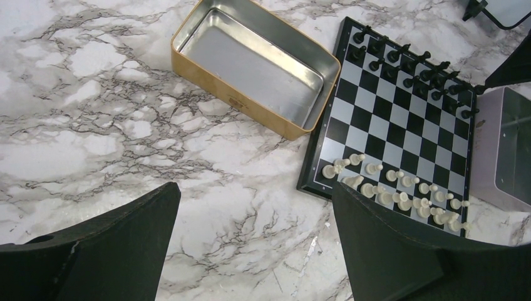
- Give the distance from the end effector fingertips to the board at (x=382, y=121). Give it in centimetres.
- 31.6 centimetres
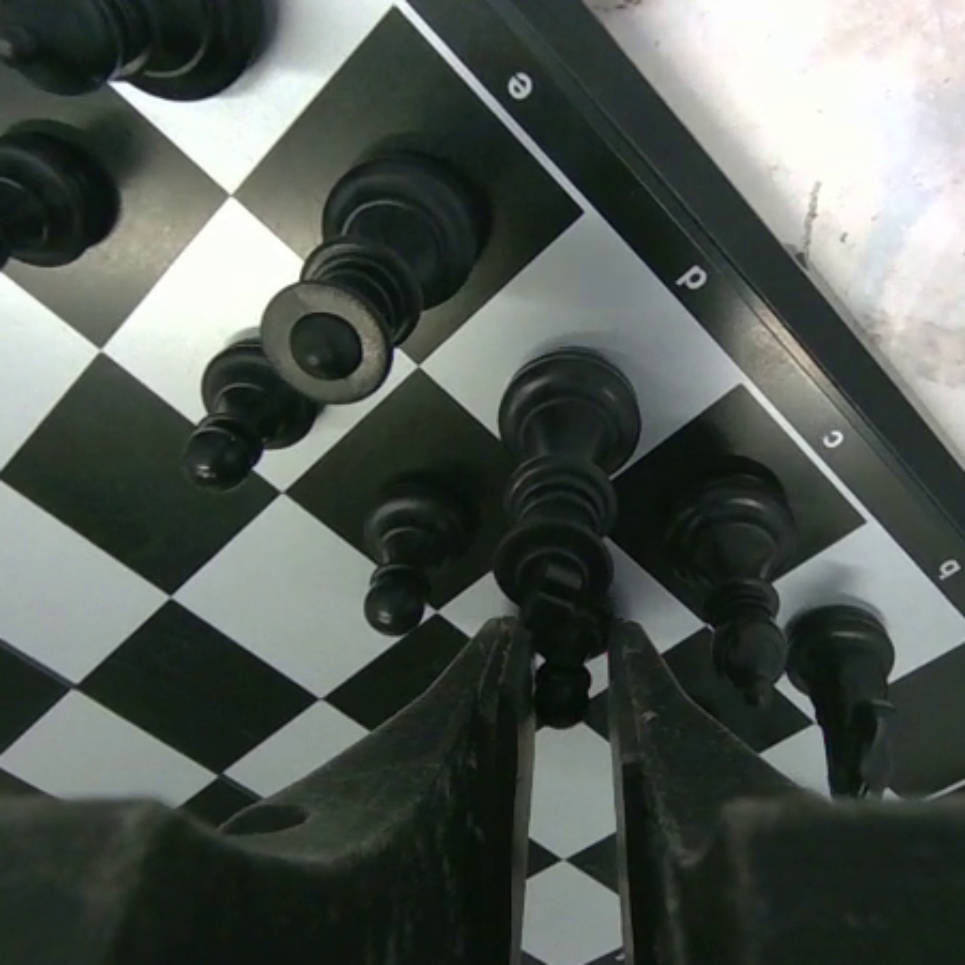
- Give the distance from the end effector fingertips to the chessboard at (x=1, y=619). Give it in centimetres.
- 9.9 centimetres
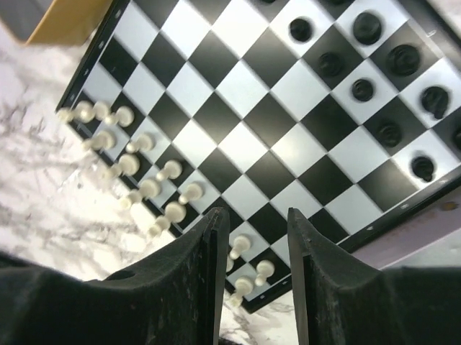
- Give the distance from the end effector fingertips to the board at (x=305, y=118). Give it in centimetres.
- 10.7 centimetres
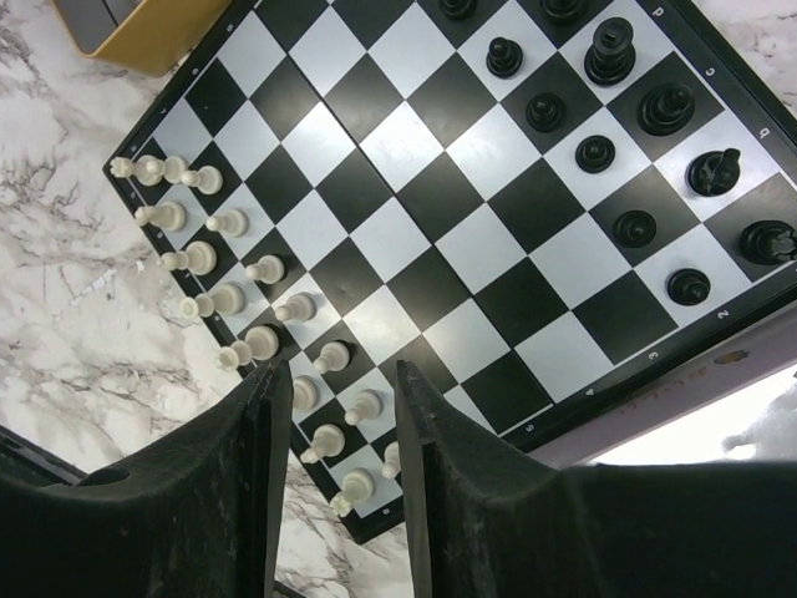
- Give the distance from the end effector fingertips to the board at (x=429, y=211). Give it in centimetres.
- 13.8 centimetres
